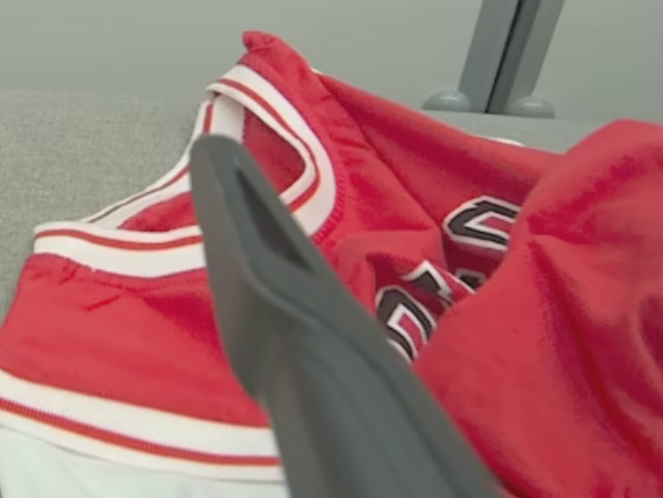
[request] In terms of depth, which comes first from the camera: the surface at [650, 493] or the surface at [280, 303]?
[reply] surface at [280, 303]
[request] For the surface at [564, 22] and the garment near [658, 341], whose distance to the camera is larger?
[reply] surface at [564, 22]
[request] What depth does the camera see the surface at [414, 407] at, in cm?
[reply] 8
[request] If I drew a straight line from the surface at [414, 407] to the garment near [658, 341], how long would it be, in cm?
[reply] 17
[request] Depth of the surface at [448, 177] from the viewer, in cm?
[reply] 33
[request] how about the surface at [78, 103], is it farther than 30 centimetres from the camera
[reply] Yes
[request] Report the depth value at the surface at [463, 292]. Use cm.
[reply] 26
